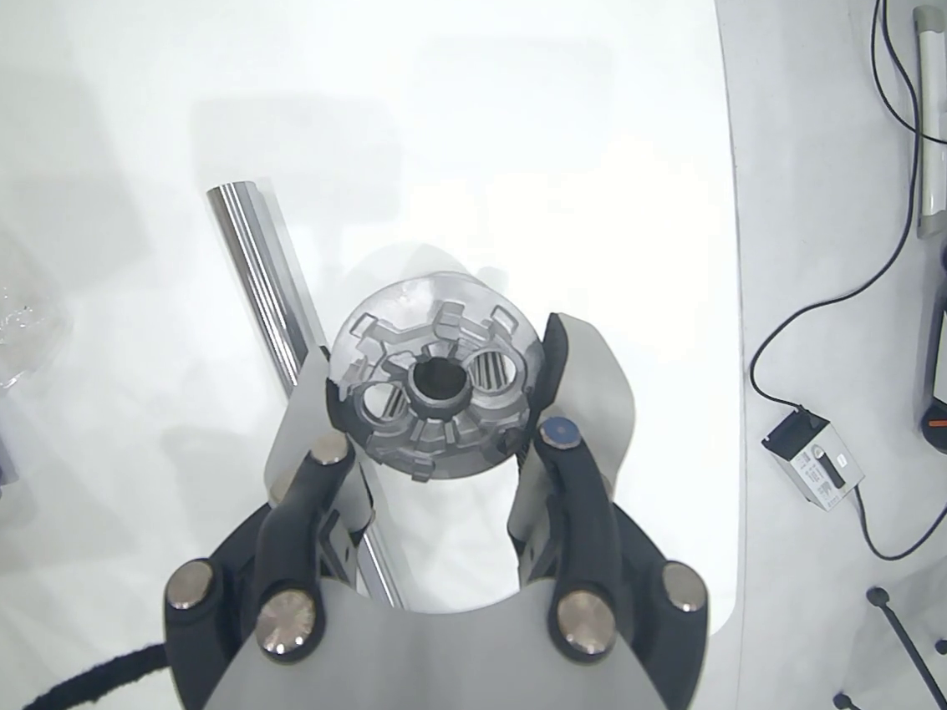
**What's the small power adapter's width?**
about 14 centimetres

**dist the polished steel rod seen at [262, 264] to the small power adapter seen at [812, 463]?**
about 112 centimetres

